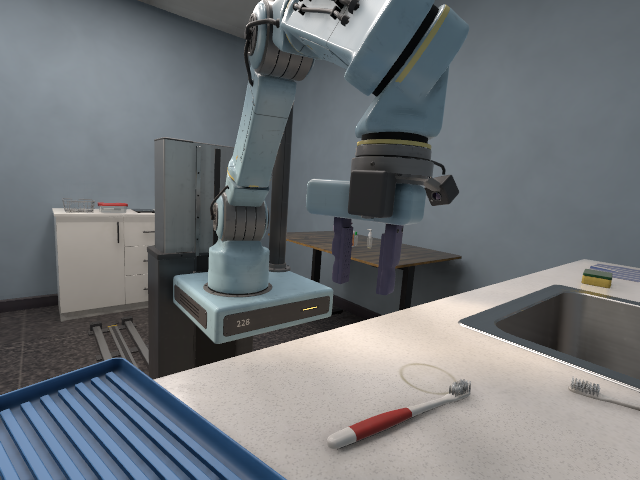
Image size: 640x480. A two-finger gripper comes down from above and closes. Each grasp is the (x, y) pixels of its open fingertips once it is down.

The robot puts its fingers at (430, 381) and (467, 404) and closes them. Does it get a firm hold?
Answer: No

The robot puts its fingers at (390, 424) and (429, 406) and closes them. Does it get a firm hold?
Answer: No

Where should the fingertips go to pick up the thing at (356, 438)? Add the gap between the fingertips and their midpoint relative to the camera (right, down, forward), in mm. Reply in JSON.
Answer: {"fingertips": [[397, 406], [420, 425]], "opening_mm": 32, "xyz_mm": [88, 174, 337]}

